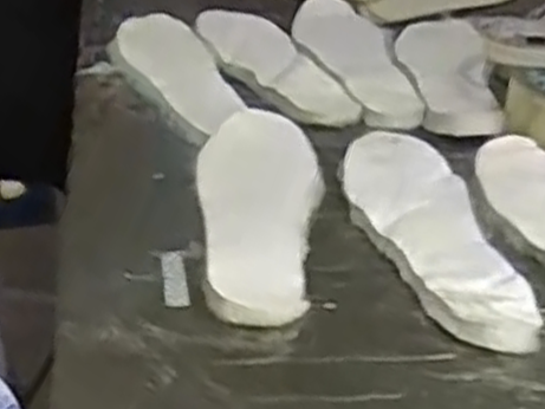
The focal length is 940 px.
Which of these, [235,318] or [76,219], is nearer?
[235,318]

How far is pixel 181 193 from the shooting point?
709mm

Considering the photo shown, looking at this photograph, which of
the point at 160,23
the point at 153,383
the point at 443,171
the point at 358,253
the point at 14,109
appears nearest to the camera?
the point at 153,383

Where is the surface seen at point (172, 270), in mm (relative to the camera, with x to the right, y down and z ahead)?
(-68, 44, 630)

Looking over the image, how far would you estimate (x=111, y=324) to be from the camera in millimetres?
575

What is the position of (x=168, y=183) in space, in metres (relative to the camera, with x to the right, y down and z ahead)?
(-0.081, -0.016, 0.729)

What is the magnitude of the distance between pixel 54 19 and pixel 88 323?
45.7 centimetres

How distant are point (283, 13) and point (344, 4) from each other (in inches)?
3.03

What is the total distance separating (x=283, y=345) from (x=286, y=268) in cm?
7.1

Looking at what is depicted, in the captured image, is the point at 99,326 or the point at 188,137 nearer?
the point at 99,326

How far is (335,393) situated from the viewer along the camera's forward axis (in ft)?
1.78

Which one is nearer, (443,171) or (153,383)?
(153,383)

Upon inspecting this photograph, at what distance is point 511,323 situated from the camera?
0.59 meters

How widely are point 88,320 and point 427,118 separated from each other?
1.162 ft

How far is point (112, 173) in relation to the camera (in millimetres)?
755

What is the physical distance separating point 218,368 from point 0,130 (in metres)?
0.61

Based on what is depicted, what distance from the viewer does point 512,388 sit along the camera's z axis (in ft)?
1.83

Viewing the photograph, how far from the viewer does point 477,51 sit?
0.92 meters

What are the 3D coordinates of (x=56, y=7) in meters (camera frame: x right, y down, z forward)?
(-0.216, -0.196, 0.934)

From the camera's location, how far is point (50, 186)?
1064 millimetres

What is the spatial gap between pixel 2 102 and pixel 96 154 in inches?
12.58

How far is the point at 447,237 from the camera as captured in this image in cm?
67.3

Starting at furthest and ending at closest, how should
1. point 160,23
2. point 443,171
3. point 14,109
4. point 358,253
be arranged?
point 14,109 → point 160,23 → point 443,171 → point 358,253
